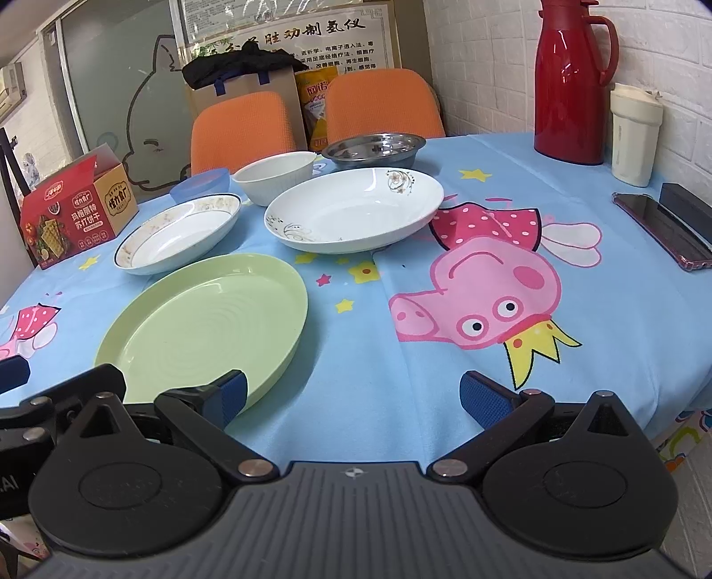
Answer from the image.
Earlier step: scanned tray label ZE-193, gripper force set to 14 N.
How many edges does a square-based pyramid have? 8 edges
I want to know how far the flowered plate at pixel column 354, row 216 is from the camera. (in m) about 0.343 meters
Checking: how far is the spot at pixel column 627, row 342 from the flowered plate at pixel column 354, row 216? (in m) about 0.279 meters
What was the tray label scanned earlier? ZE-193
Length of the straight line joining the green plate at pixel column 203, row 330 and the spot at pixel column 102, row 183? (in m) about 0.421 meters
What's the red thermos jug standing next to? It's next to a white lidded cup, by the white brick wall.
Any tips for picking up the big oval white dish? Grip it gently by the rim and keep it level, since it looks breakable.
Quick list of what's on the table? Plates, bowls, red jug, white cup, phone, red box
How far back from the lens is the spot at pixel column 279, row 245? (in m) about 0.325 meters
